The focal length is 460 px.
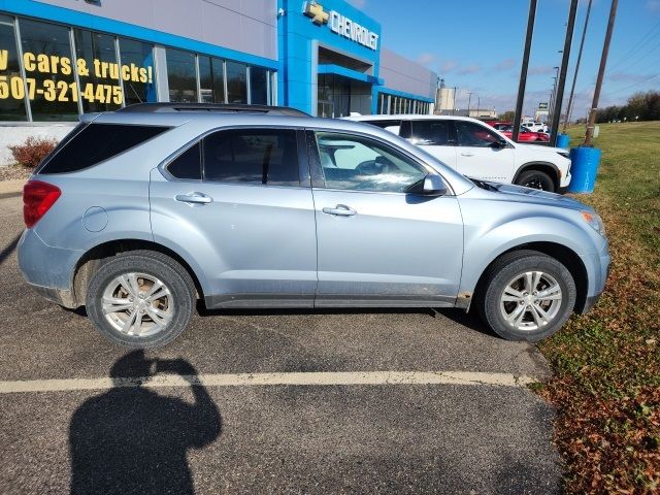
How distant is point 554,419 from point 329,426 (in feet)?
4.60

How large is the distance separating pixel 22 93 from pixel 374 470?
13.4 m

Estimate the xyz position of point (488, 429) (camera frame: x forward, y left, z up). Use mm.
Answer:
(2764, -953, -1096)

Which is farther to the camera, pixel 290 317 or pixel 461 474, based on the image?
pixel 290 317

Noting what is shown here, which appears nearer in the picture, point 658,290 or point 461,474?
point 461,474

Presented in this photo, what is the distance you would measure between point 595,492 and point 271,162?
2.89m

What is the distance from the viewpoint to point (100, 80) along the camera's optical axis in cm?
1352

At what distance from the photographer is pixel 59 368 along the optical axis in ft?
10.9

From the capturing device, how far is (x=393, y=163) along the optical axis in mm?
3674

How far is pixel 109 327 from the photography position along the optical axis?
358cm

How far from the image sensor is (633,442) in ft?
8.55

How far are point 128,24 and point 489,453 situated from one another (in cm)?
1561

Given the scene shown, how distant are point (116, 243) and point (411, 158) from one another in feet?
7.93

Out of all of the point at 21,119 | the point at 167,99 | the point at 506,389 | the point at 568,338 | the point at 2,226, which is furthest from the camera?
the point at 167,99

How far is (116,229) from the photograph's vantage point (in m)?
3.39

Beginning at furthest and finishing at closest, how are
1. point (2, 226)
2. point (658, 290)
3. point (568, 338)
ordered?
point (2, 226) → point (658, 290) → point (568, 338)

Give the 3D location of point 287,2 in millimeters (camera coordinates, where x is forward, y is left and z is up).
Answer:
(20641, 1924, 11012)

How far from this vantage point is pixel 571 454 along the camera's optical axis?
2533 millimetres

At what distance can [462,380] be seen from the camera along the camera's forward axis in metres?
3.29

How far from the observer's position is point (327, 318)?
166 inches

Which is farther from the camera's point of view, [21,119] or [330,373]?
[21,119]

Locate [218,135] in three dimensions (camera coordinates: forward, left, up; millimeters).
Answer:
(3555, 866, 866)

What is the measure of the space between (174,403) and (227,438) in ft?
1.70
